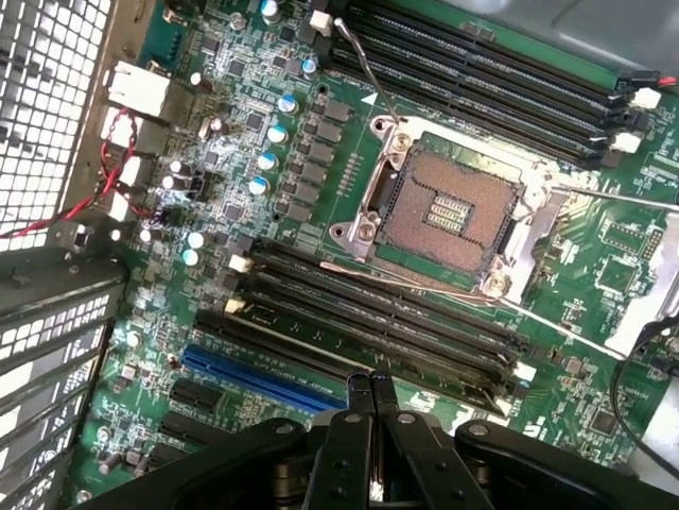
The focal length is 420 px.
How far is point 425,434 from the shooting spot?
10.0cm

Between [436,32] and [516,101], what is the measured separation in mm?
50

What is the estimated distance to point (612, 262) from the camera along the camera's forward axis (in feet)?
0.682

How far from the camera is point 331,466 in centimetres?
8.2

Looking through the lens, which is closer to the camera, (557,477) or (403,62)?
(557,477)

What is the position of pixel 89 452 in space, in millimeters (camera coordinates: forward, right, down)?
(232, -140, 108)

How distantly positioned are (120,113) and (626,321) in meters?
0.224

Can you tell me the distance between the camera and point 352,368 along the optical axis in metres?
0.215

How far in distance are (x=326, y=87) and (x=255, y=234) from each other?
80 mm

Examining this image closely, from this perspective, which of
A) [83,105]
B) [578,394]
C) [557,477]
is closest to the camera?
[557,477]

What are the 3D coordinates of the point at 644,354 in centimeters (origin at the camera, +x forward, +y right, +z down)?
(20.2, 15.0, 4.6)

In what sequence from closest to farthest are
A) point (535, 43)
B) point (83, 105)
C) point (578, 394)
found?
point (83, 105) < point (535, 43) < point (578, 394)

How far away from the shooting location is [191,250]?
0.207 m

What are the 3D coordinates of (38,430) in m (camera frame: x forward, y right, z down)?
(0.192, -0.139, 0.079)

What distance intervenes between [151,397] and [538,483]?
204 millimetres

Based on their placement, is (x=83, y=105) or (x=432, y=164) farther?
(x=432, y=164)

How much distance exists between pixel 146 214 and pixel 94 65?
7.1 cm

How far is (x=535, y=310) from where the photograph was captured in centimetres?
21.3

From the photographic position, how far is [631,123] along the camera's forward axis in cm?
18.2

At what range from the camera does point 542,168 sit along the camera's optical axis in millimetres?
199

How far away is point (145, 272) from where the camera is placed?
0.716 feet

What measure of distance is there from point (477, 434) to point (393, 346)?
11.8 cm

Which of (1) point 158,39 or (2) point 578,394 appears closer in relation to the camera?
(1) point 158,39
